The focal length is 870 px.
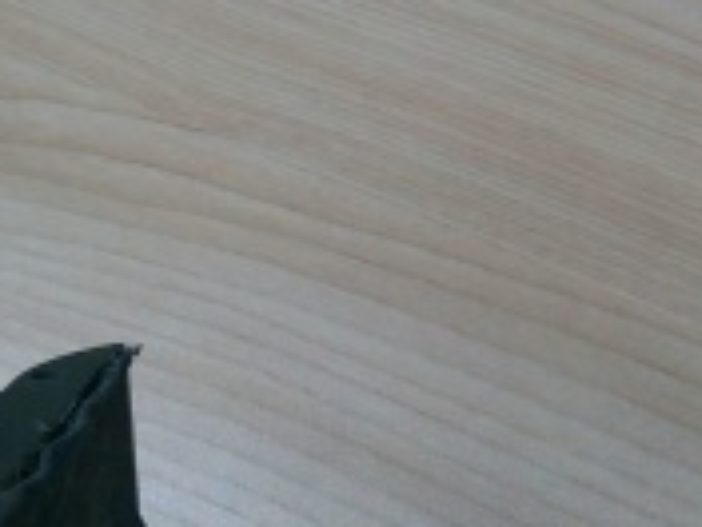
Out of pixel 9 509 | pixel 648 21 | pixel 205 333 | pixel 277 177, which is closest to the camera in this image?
pixel 9 509

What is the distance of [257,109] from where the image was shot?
0.206m

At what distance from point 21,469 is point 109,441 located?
17mm

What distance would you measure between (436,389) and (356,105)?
0.077m

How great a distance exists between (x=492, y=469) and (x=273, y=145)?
0.295ft

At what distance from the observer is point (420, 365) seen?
0.164 m

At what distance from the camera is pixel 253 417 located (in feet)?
0.519

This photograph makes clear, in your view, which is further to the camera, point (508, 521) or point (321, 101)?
point (321, 101)

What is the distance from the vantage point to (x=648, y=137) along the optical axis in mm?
199

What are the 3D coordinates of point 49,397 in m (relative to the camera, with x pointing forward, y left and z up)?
(0.085, 0.030, -0.013)

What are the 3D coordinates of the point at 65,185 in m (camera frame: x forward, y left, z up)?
(0.193, 0.062, 0.017)

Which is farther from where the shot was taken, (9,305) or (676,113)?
(676,113)

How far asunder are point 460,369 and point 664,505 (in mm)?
44

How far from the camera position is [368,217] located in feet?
0.610

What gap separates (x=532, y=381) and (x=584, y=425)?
0.041ft

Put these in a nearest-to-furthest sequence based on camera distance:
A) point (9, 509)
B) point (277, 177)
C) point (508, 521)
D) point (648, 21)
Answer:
1. point (9, 509)
2. point (508, 521)
3. point (277, 177)
4. point (648, 21)

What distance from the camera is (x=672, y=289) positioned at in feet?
0.569

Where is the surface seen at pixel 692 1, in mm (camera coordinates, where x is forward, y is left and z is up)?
(227, -88, 67)

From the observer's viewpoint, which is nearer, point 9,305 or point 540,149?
point 9,305

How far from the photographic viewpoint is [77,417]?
8.2cm

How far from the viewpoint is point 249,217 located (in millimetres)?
186

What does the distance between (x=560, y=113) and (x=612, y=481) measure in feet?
0.298

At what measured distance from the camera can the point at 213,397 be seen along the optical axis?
16.1 centimetres
